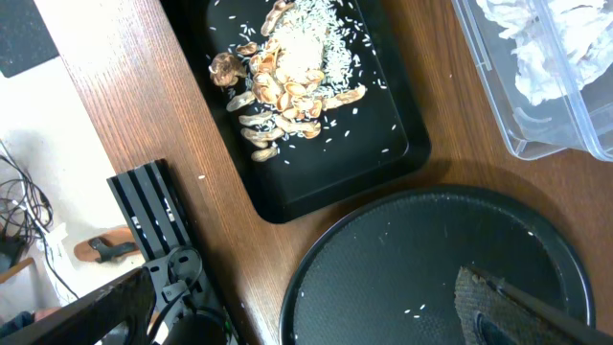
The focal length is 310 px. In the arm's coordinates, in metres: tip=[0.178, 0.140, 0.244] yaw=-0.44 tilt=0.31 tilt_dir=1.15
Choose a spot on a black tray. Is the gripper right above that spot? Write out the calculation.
Black tray: at (327, 175)
Where the gripper would land: (307, 168)
Gap right in the picture ≈ 0.021 m
Gap up in the picture ≈ -0.008 m
Picture right, in the arm's axes = (cos(yaw), sin(yaw)) = (cos(-0.44), sin(-0.44)) = (0.905, -0.426)
Picture up, in the arm's axes = (-sin(yaw), cos(yaw)) = (0.426, 0.905)
Move = gap right × picture right + gap up × picture up = 0.021 × (0.905, -0.426) + (-0.008) × (0.426, 0.905) = (0.016, -0.016) m
Goal = tip + move = (0.178, 0.140) + (0.016, -0.016) = (0.194, 0.124) m
Length of the move = √(0.016² + (-0.016)²) = 0.023 m
Lined up (within 0.02 m)? 0.023 ≥ 0.02, so no
